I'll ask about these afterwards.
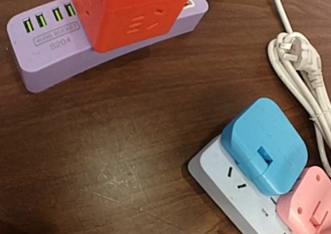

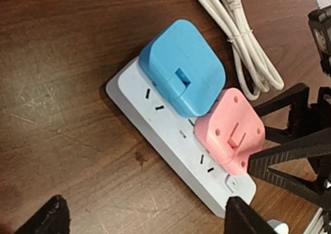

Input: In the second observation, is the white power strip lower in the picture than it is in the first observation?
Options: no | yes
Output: no
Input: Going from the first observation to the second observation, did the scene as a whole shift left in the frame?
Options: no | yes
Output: yes
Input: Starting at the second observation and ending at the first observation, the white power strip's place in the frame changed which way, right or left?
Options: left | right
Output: right
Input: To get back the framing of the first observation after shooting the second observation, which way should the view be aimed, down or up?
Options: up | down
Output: up
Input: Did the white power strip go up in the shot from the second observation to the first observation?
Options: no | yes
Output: no
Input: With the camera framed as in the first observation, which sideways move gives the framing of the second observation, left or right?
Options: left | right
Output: right
